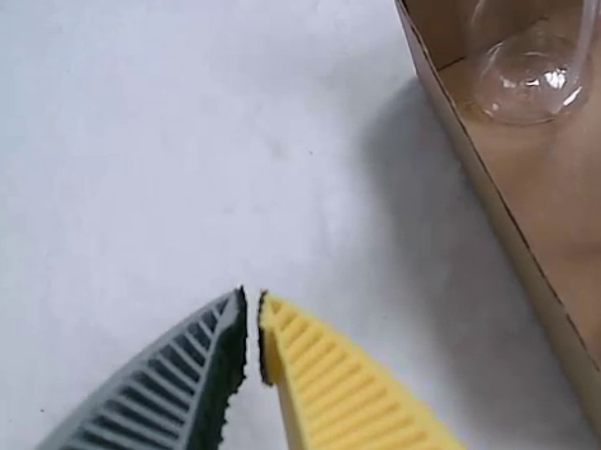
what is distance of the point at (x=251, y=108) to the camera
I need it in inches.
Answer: 9.5 in
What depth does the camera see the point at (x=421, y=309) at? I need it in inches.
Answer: 7.5 in
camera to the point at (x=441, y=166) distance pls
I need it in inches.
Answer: 8.2 in
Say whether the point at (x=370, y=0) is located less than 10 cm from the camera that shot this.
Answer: No
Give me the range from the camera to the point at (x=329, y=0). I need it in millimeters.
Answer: 251 mm
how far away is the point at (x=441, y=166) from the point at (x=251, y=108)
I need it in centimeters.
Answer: 8.3 cm
